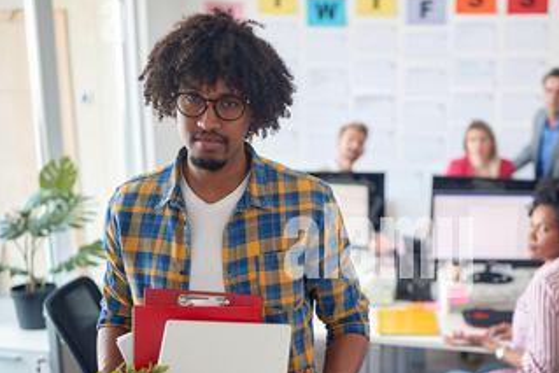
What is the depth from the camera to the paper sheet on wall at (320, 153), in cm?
514.1
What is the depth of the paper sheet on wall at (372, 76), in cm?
499.6
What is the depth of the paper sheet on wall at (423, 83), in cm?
494.1
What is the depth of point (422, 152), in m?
5.047
